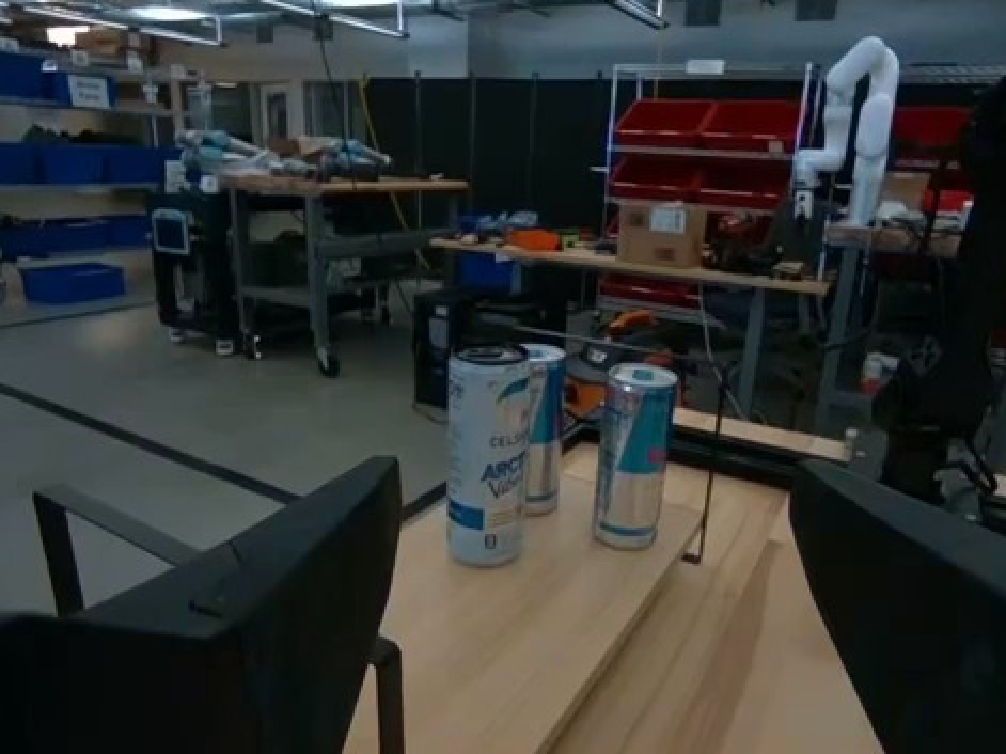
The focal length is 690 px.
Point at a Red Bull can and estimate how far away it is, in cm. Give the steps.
Location: (639, 400)
Edges: (602, 452), (665, 460)
Span in pixels = √((665 − 602)² + (460 − 452)²) = 64 px
True span ≈ 4.8 cm
Depth = focal length × true span / span in pixels = 690 × 4.8 / 64 = 51.8 cm
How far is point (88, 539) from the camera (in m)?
2.05
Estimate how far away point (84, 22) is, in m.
4.90
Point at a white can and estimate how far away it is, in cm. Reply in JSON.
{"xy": [488, 370], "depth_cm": 45.4}
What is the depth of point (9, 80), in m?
4.41
